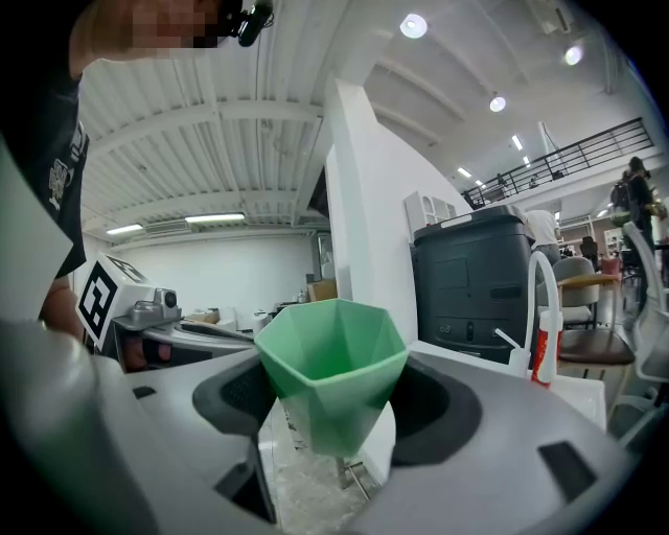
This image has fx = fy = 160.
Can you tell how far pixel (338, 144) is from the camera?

About 0.84 m.

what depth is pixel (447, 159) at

About 4.27 m.

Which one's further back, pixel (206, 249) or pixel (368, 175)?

Pixel (206, 249).

